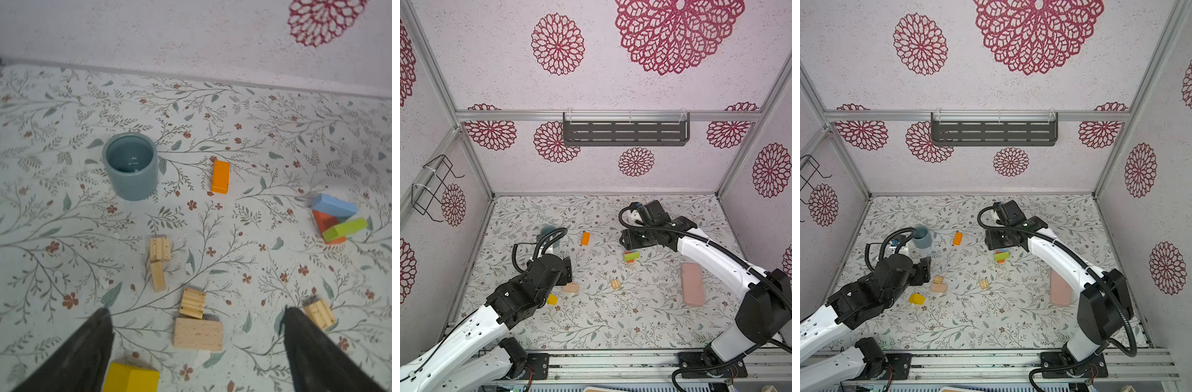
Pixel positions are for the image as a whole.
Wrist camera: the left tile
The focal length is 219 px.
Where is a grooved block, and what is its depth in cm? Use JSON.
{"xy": [192, 302], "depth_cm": 28.2}
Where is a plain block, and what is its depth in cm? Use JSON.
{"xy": [199, 334], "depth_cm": 26.6}
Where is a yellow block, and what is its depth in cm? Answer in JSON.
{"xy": [130, 377], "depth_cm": 22.7}
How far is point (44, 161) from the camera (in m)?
0.37
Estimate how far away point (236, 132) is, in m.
0.47
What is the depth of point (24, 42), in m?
0.49
